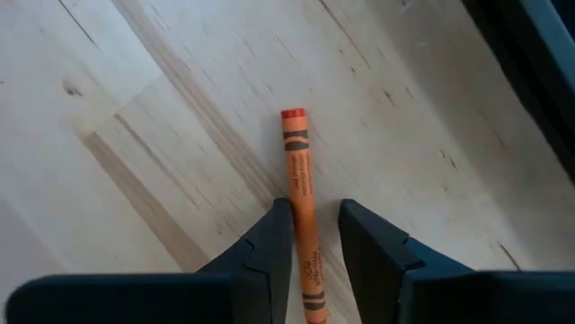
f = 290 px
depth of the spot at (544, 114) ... 92 mm
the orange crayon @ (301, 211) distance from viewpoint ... 99 mm
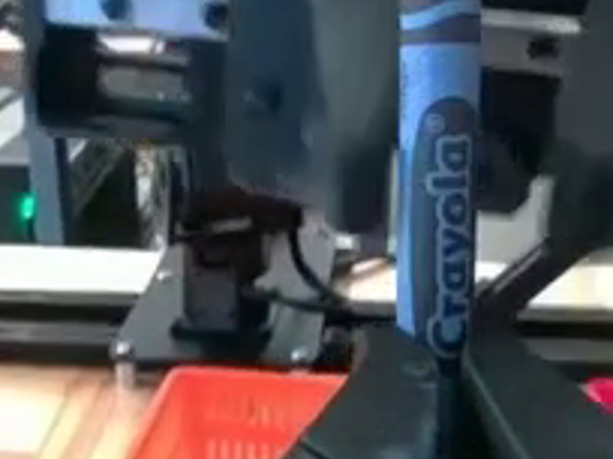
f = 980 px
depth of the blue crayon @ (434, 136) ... 99 mm
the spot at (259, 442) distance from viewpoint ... 508 mm
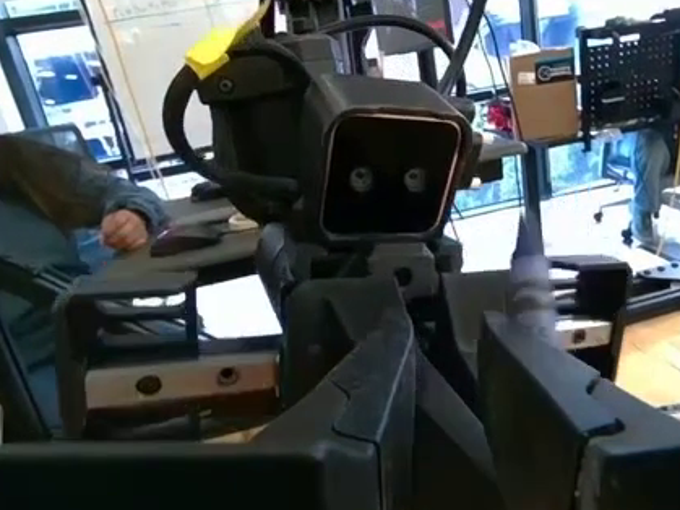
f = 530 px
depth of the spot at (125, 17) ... 2612 mm
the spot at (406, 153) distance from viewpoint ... 163 mm
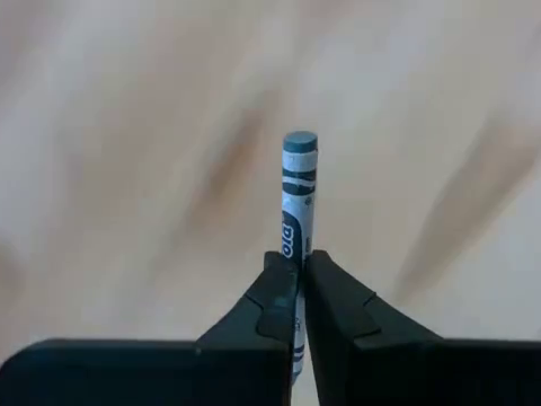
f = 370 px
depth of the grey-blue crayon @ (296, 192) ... 88 mm
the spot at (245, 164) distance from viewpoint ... 157 mm
